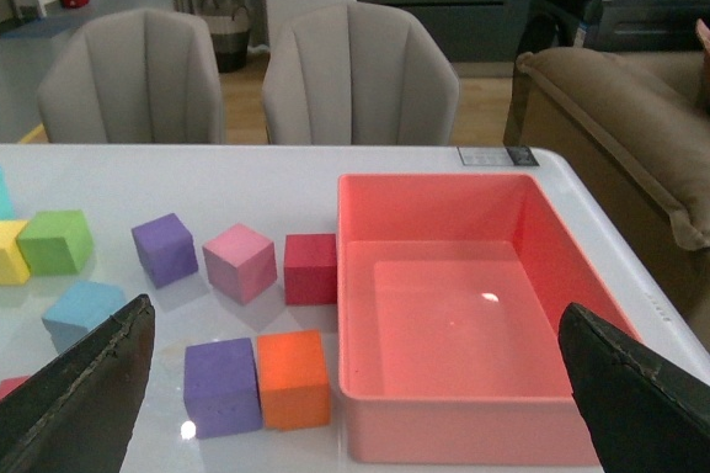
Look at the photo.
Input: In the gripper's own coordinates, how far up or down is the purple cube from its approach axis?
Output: 273 mm down in the tool frame.
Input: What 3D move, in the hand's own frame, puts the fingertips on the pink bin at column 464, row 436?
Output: Move the gripper 109 mm to the right, 282 mm down and 168 mm forward.
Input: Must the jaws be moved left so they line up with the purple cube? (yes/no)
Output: yes
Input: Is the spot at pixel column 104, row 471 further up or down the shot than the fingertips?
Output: The spot at pixel column 104, row 471 is further down in the shot.
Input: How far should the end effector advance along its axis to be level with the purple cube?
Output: 208 mm in the pointing direction.
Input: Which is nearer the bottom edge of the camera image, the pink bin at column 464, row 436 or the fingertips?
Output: The pink bin at column 464, row 436 is closer to the bottom edge than the fingertips.
